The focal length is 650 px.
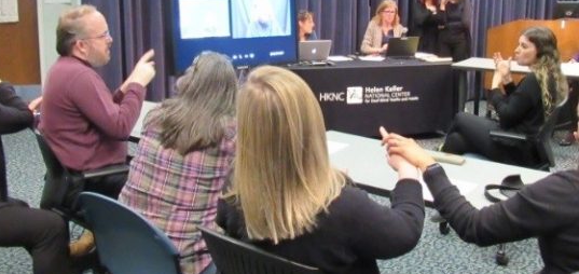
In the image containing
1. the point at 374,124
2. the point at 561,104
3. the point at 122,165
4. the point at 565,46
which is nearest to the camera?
the point at 122,165

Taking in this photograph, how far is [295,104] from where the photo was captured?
139 centimetres

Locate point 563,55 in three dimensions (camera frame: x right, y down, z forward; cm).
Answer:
(283, -84, 656)

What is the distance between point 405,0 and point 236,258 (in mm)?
6075

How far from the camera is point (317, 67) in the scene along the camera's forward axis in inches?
190

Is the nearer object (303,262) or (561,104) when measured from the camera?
(303,262)

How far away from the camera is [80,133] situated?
2548 millimetres

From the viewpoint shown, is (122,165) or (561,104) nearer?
(122,165)

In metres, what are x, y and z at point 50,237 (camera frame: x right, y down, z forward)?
(-0.80, 0.34, 2.24)

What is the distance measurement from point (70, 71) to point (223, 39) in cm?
137

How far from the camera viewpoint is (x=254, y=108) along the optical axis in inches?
54.8

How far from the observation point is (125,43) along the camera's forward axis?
556 centimetres

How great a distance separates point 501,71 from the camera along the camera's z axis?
3729 millimetres

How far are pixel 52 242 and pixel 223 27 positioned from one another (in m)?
1.83

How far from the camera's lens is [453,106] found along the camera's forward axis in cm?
537

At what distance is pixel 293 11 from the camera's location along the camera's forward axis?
164 inches

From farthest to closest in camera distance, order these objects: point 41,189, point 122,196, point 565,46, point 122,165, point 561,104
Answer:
1. point 565,46
2. point 41,189
3. point 561,104
4. point 122,165
5. point 122,196

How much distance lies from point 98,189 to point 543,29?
244cm

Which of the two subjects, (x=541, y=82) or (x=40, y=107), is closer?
(x=40, y=107)

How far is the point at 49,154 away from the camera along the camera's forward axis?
250 centimetres

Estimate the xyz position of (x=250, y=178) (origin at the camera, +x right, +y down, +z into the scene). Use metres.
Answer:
(-0.08, 0.09, 1.42)

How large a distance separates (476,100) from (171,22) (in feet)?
10.0

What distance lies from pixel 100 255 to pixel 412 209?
3.27 ft
